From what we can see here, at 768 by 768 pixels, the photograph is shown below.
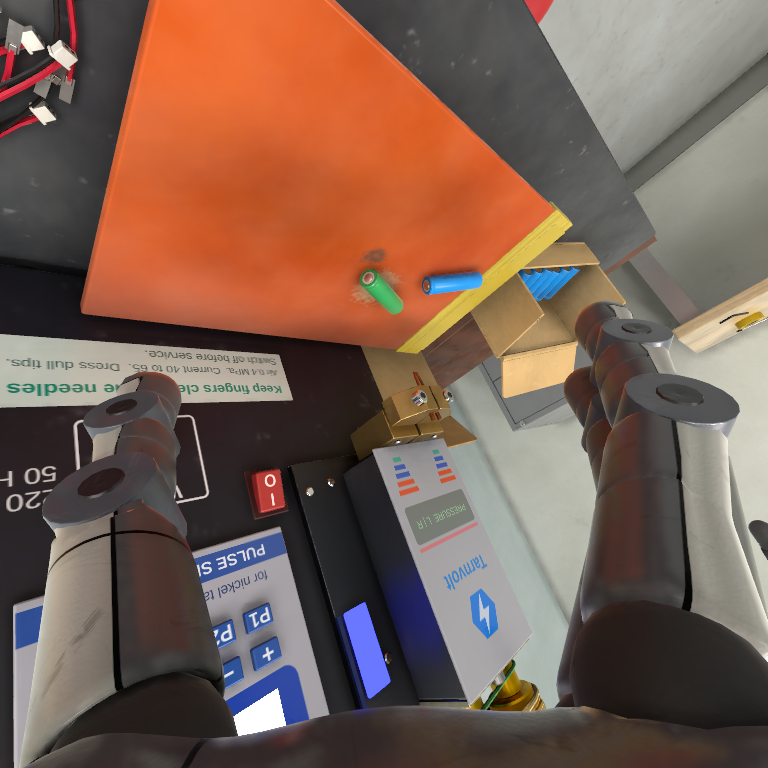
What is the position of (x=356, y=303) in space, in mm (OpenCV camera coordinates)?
(-21, -62, 288)

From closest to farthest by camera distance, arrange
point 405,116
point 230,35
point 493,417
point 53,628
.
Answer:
point 53,628, point 230,35, point 405,116, point 493,417

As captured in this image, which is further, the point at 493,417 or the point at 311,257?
the point at 493,417

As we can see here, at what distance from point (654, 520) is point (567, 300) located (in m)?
0.459

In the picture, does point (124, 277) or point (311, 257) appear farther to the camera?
point (311, 257)

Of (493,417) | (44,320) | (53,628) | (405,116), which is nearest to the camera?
(53,628)

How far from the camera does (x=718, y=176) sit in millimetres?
1372

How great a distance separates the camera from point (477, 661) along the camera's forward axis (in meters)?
0.202

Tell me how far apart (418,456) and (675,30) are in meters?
1.570

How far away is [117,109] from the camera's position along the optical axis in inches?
6.59

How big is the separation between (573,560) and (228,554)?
6.279 feet

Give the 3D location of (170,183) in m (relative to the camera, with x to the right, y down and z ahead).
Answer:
(-0.091, -0.086, 0.160)

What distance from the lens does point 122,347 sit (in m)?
0.215

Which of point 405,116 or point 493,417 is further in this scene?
point 493,417

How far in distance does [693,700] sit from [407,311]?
1.011 ft

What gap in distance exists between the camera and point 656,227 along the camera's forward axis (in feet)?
4.918

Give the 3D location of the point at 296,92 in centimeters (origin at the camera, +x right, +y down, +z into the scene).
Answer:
(-3.4, -11.5, 14.8)

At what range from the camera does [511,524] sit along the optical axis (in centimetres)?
183.7

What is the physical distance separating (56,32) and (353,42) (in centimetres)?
10.8

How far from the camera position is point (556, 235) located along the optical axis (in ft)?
0.999

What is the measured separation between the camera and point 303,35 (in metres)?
0.133

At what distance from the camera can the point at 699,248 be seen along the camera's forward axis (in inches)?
55.39

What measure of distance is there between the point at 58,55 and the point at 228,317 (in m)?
0.135
